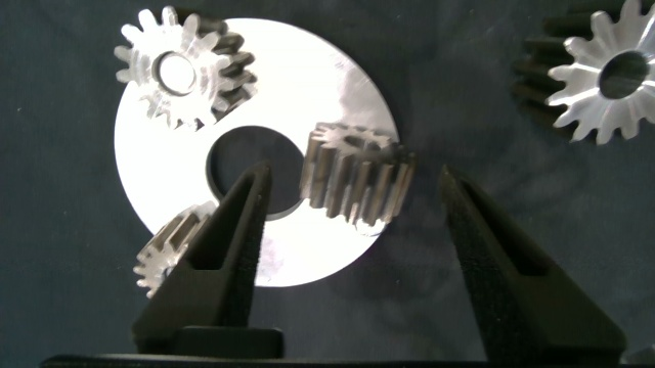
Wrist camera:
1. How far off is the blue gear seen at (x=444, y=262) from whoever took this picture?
There isn't a blue gear in this view.
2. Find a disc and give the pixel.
(x=306, y=92)
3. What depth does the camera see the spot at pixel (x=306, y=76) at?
The camera sees the spot at pixel (x=306, y=76) at a depth of 137 millimetres.
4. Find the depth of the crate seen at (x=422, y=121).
I can't find the crate in this picture.
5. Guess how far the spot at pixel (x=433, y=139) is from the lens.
The camera is separated from the spot at pixel (x=433, y=139) by 157 millimetres.
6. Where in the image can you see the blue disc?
No blue disc in view, so I can't say.
